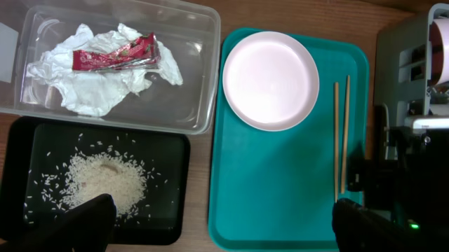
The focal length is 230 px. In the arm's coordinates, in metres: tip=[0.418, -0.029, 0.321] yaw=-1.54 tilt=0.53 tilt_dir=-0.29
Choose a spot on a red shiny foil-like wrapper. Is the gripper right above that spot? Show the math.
Red shiny foil-like wrapper: at (137, 55)
Spot straight below the gripper: (193, 153)
Gap right in the image ≈ -0.091 m
Gap up in the image ≈ 0.159 m
Image right, in the arm's axes = (cos(yaw), sin(yaw)) = (cos(-1.54), sin(-1.54)) = (0.031, -1.000)
Image up, in the arm's axes = (-sin(yaw), cos(yaw)) = (1.000, 0.031)
Move = gap right · image right + gap up · image up = -0.091 · (0.031, -1.000) + 0.159 · (1.000, 0.031) = (0.156, 0.096) m
New position = tip + move = (0.418, -0.029) + (0.156, 0.096) = (0.574, 0.067) m
Distance to move = √(0.156² + 0.096²) = 0.183 m
Lined up (within 0.02 m)? 0.183 ≥ 0.02, so no
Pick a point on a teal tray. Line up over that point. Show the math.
Teal tray: at (271, 202)
Spot straight below the gripper: (193, 153)
Gap right in the image ≈ 0.150 m
Gap up in the image ≈ -0.096 m
Image right, in the arm's axes = (cos(yaw), sin(yaw)) = (cos(-1.54), sin(-1.54)) = (0.031, -1.000)
Image up, in the arm's axes = (-sin(yaw), cos(yaw)) = (1.000, 0.031)
Move = gap right · image right + gap up · image up = 0.150 · (0.031, -1.000) + (-0.096) · (1.000, 0.031) = (-0.091, -0.153) m
New position = tip + move = (0.418, -0.029) + (-0.091, -0.153) = (0.327, -0.182) m
Distance to move = √((-0.091)² + (-0.153)²) = 0.178 m
Lined up before the move (within 0.02 m)? 0.178 ≥ 0.02, so no
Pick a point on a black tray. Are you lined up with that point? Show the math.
Black tray: at (41, 136)
Spot straight below the gripper: (193, 153)
Gap right in the image ≈ -0.252 m
Gap up in the image ≈ 0.028 m
Image right, in the arm's axes = (cos(yaw), sin(yaw)) = (cos(-1.54), sin(-1.54)) = (0.031, -1.000)
Image up, in the arm's axes = (-sin(yaw), cos(yaw)) = (1.000, 0.031)
Move = gap right · image right + gap up · image up = -0.252 · (0.031, -1.000) + 0.028 · (1.000, 0.031) = (0.020, 0.253) m
New position = tip + move = (0.418, -0.029) + (0.020, 0.253) = (0.438, 0.224) m
Distance to move = √(0.020² + 0.253²) = 0.254 m
Lined up (within 0.02 m)? 0.254 ≥ 0.02, so no
